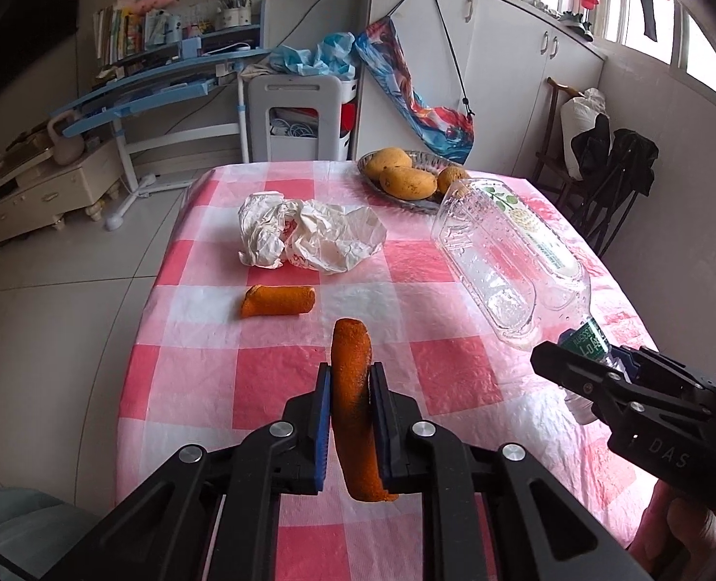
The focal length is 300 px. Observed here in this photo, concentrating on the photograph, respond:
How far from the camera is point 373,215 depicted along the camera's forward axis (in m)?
0.243

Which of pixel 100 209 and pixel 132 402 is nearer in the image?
pixel 132 402

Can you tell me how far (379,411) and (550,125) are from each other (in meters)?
1.526

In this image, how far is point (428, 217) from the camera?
303 millimetres

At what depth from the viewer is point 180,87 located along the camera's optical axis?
1.841 feet

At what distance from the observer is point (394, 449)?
0.239 feet

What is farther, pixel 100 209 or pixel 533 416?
pixel 100 209

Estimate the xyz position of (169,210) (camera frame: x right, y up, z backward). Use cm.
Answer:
(-76.0, 33.0, -100.2)

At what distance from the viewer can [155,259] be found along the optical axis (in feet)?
2.676

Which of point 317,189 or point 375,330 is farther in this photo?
point 317,189

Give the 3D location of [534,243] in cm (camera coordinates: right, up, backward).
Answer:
(9.6, 2.6, -14.0)

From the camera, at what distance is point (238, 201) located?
0.284m

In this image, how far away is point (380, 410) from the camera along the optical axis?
8.9 centimetres

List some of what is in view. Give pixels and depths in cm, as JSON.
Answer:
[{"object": "long orange peel", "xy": [351, 404], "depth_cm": 10.4}, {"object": "short peel", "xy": [278, 300], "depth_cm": 19.0}, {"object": "paper wad", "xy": [306, 235], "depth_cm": 22.5}, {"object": "fruit bowl", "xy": [420, 204], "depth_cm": 30.7}, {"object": "desk", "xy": [445, 389], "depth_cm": 17.4}]

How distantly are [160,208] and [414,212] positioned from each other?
3.803 feet

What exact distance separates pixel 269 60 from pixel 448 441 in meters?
1.212

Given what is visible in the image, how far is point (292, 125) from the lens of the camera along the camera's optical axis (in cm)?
98.4

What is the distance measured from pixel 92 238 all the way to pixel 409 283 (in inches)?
51.91
